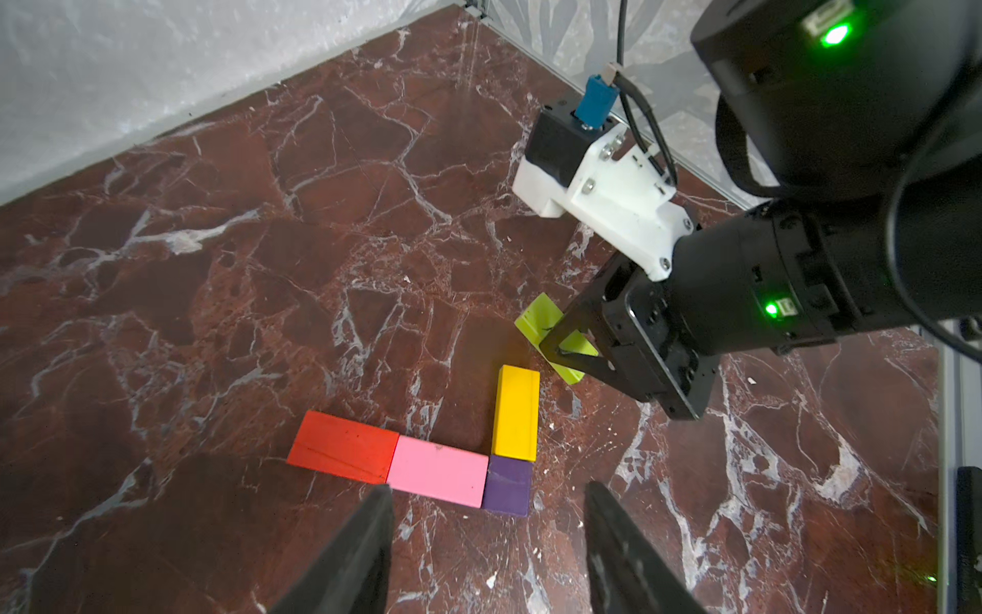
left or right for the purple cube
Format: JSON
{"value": "right"}
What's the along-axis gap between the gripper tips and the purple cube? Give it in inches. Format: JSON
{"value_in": 3.4}
